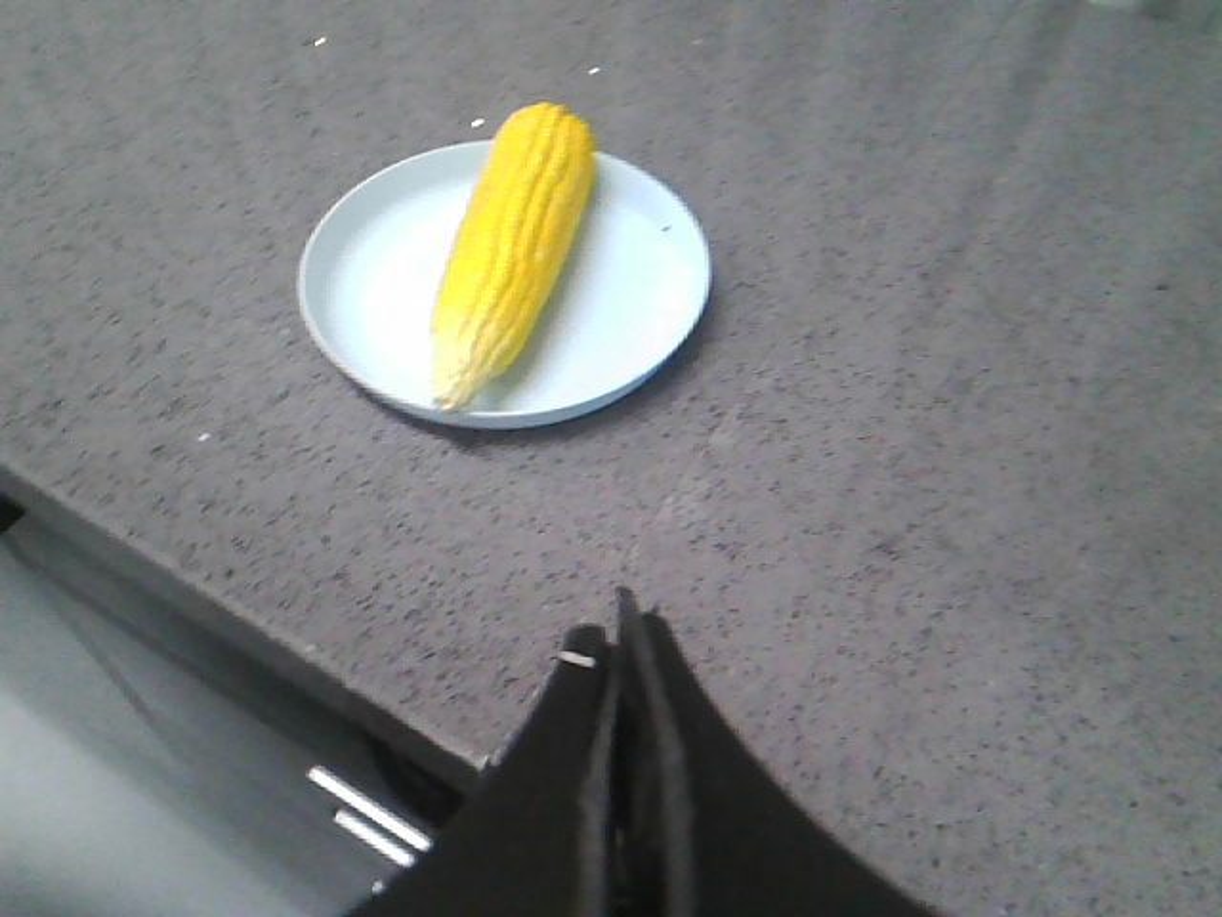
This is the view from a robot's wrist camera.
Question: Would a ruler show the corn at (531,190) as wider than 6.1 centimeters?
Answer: No.

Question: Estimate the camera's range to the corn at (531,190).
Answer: 41.9 centimeters.

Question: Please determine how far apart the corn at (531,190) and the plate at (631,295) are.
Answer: 6.7 centimeters.

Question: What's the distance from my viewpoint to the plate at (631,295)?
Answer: 44.3 centimeters.

